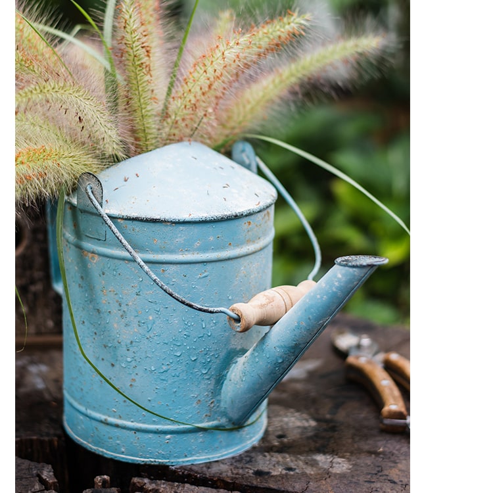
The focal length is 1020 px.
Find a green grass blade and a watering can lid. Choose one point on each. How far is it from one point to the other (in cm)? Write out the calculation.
Green grass blade: pixel (76, 332), depth ≈ 88.9 cm
Watering can lid: pixel (183, 187), depth ≈ 89.2 cm
Offset in the image plane ≈ 15.8 cm
Depth offset = 89.2 − 88.9 = 0.3 cm
Total distance = √(offset in the image plane² + depth offset²) = √(15.8² + 0.3²) = 15.8 cm
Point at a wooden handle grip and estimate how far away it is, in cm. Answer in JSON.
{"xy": [268, 305], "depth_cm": 88.5}
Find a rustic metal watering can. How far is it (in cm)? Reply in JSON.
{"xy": [181, 307], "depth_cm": 89.6}
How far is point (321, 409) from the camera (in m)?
1.061
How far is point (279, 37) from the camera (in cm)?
92.2
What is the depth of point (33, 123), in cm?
88.1
